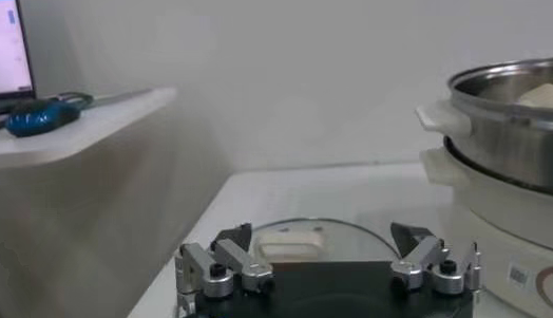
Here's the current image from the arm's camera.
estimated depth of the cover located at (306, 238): 41.1 cm
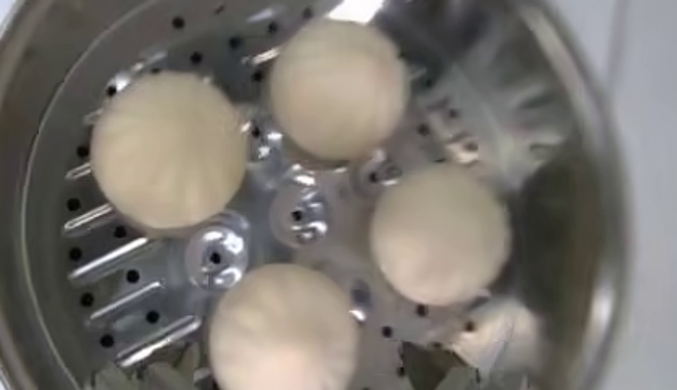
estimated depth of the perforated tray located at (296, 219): 29.4 cm
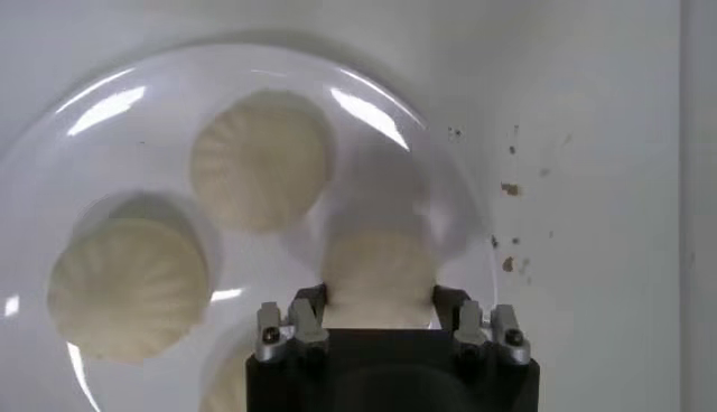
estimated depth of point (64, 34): 22.8 cm
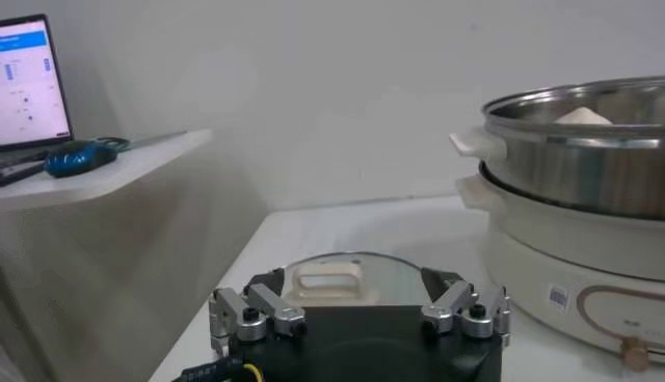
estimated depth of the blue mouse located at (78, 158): 42.0 cm
